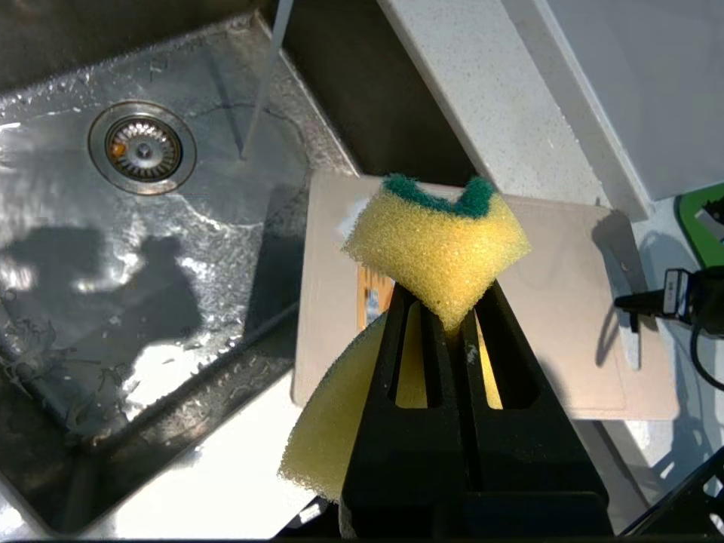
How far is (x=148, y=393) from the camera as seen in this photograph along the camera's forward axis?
56.3 centimetres

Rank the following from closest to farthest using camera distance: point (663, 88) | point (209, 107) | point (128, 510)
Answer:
point (128, 510) < point (663, 88) < point (209, 107)

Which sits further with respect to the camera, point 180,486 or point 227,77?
point 227,77

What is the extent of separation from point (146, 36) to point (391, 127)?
304 mm

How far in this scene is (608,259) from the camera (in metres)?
0.55

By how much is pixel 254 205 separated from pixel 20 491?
394mm

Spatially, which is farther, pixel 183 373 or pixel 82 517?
pixel 183 373

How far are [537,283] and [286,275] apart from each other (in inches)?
12.52

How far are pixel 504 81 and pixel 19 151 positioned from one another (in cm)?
54.7

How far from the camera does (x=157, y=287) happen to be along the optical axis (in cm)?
58.4

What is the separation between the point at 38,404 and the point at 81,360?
0.183 feet

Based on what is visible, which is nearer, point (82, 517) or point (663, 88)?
point (82, 517)

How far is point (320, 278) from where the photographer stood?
43.6 cm

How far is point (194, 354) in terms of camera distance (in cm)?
58.8

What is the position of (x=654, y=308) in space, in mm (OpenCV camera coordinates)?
(309, 39, 487)

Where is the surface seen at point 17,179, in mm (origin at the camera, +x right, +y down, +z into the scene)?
(-361, -96, 544)

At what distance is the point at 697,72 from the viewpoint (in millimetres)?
490

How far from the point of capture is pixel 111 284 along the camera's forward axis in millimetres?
565

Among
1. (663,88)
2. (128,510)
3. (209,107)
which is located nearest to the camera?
(128,510)

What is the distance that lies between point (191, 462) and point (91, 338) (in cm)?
24.9

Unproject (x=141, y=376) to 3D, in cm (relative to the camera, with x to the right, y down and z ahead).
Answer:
(-24.4, 11.8, 56.3)

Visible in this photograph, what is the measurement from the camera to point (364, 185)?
0.47 m

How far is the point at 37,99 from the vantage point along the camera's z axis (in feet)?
1.85
